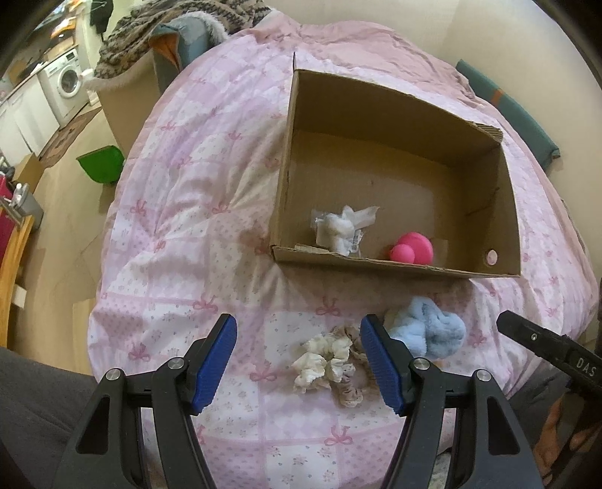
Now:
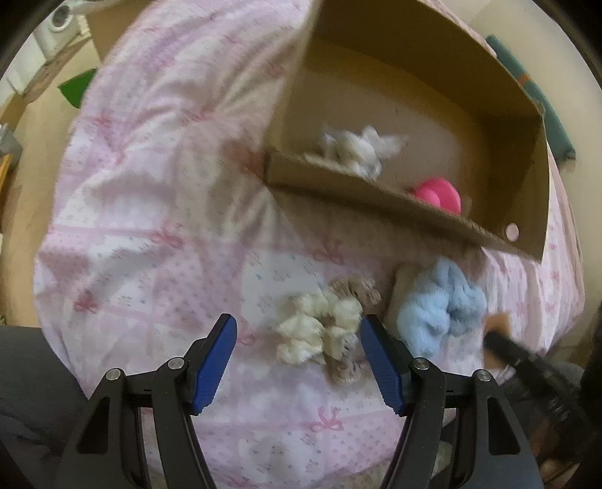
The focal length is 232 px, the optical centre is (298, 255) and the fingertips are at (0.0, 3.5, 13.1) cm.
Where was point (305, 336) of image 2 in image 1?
[311, 366]
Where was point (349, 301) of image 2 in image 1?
[342, 340]
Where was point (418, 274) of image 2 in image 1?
[398, 312]
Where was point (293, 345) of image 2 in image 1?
[303, 373]
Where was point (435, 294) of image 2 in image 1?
[411, 325]
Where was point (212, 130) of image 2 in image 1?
[230, 222]
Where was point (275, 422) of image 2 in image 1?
[296, 439]
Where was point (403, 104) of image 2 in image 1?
[376, 174]
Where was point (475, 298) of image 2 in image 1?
[450, 322]
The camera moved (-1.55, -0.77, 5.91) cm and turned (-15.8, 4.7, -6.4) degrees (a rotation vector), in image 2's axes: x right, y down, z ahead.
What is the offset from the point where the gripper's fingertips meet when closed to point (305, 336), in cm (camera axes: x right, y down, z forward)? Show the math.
Same point in image 1: (311, 366)
Lens distortion: too large to triangulate
Depth by eye ≈ 12.6 cm
Right of the camera ≈ 0.4 cm
Down from the camera ≈ 4.6 cm
From the fingertips = (right, down, depth) - fingertips = (0.4, 4.6, 12.6) - (0.0, 3.5, 13.1) = (0.4, 1.1, -0.5) cm
Would closing now pinch that exact spot? yes
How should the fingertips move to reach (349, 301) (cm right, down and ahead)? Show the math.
Same point in image 1: (342, 340)
Lens distortion: small
Corrected for the turn = (342, 340) rotated by (15.8, -4.7, 6.4) degrees = (315, 275)
Disparity in x = 315 - 349 = -34 px
Pixels from centre = 315 - 298 = 17 px
Depth = (focal length · move right - pixels from centre · move ahead) / disparity = (232 · (-1.55) - 17 · 5.91) / (-34) = (-359.6 - 100.47) / (-34) = -460.07 / (-34) = 13.5 cm
Right of the camera ≈ 3.1 cm
Down from the camera ≈ 2.8 cm
From the fingertips = (right, down, depth) - fingertips = (3.1, 2.8, 13.5) - (0.0, 3.5, 13.1) = (3.1, -0.7, 0.4) cm
Would closing now pinch that exact spot? maybe
